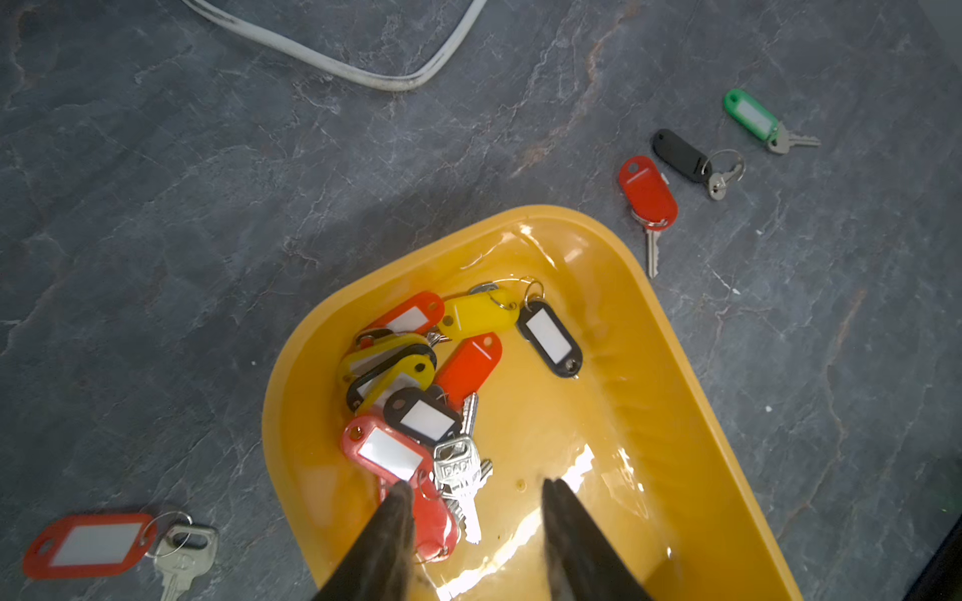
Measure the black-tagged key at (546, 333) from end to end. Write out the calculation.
Real span ~ 4.9 cm
Endpoints: (523, 306), (578, 370)
Span in the image = sqrt((578 - 523)**2 + (370 - 306)**2) = 84 px
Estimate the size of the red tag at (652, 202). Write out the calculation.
Real span ~ 4.8 cm
Endpoints: (630, 159), (666, 228)
Span in the image = sqrt((666 - 630)**2 + (228 - 159)**2) = 78 px
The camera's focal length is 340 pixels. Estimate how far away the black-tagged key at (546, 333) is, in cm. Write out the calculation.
Distance = focal length * real span / span in the image = 340 * 4.9 / 84 = 19.8 cm
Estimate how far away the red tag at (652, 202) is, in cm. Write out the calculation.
Distance = focal length * real span / span in the image = 340 * 4.8 / 78 = 20.9 cm
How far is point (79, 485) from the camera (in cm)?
15.6
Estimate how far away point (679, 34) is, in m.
0.254
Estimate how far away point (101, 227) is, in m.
0.169
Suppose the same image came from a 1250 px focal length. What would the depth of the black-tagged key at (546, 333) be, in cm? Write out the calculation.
Distance = focal length * real span / span in the image = 1250 * 4.9 / 84 = 72.9 cm
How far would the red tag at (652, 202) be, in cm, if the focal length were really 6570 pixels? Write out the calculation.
Distance = focal length * real span / span in the image = 6570 * 4.8 / 78 = 404.3 cm
